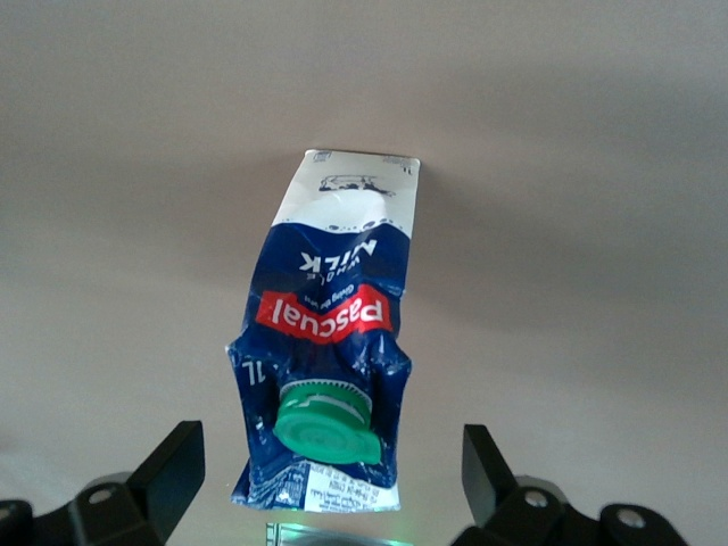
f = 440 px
In tool terms, how much left/right and up/down until the tool tip points at the green cap located at <324, 415>?
(a) 0.2cm to the left, 2.2cm up
(b) 0.2cm to the left, 2.2cm down
Answer:
a
What's the distance from my viewpoint to the green cap located at <324, 415>?
(a) 13.0cm
(b) 19.8cm
(c) 8.5cm
(d) 30.3cm
Answer:
a
